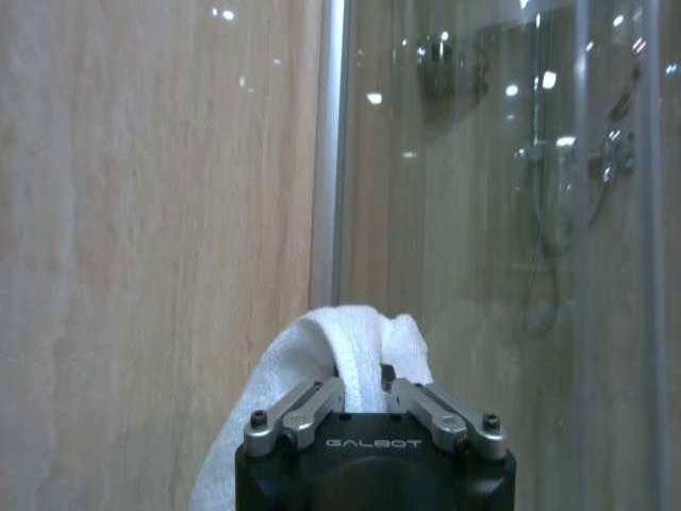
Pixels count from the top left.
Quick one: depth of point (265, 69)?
Point (265, 69) sits about 40.9 cm away.

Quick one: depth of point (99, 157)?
Point (99, 157) sits about 24.6 cm away.

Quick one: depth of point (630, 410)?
Point (630, 410) sits about 37.8 cm away.

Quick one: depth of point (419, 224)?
Point (419, 224) sits about 47.4 cm away.

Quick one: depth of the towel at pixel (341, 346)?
The towel at pixel (341, 346) sits about 16.8 cm away.

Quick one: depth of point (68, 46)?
Point (68, 46) sits about 22.9 cm away.

